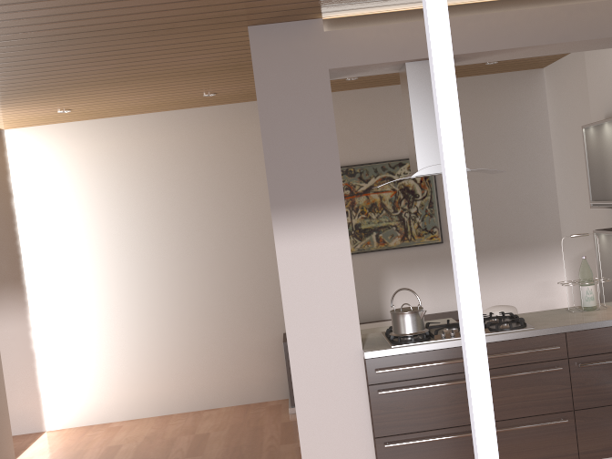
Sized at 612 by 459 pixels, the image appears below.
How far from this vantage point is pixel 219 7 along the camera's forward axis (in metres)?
3.86

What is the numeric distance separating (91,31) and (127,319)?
3735 millimetres

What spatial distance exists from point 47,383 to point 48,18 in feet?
14.5

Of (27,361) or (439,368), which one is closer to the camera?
(439,368)

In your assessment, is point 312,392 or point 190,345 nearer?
point 312,392

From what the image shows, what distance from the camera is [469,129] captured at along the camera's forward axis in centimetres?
730

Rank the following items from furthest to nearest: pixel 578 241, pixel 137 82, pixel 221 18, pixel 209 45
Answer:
pixel 578 241, pixel 137 82, pixel 209 45, pixel 221 18

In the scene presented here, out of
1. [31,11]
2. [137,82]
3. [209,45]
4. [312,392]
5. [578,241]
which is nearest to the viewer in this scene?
[31,11]

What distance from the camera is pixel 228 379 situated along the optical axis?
7.31 metres

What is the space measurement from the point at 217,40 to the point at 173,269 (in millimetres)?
3125

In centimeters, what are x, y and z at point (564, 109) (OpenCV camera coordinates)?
(222, -103, 689)

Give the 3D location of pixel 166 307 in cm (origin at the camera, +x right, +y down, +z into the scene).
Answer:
(-125, 70, 728)

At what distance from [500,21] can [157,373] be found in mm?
4507

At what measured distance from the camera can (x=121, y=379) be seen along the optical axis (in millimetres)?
7294

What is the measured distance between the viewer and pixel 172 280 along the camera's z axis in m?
7.28

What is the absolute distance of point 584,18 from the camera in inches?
171

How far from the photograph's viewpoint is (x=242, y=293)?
730 centimetres

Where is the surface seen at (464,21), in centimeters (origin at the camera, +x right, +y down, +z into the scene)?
(85, -112, 434)

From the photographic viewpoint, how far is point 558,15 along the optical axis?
171 inches

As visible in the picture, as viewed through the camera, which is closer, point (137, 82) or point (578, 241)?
point (137, 82)

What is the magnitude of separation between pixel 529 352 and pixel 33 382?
15.6ft

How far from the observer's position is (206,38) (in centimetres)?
449

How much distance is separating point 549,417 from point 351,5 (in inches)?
95.6
